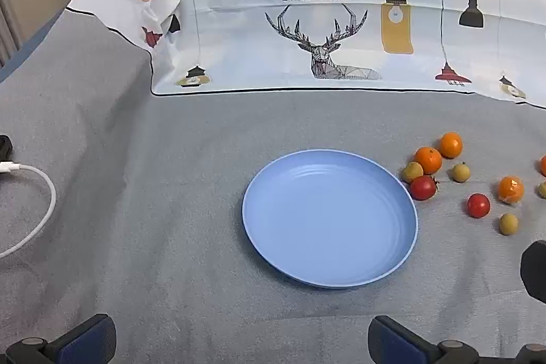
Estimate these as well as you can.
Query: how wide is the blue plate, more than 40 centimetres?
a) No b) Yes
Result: a
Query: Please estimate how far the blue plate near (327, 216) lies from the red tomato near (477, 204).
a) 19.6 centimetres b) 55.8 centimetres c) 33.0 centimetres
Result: a
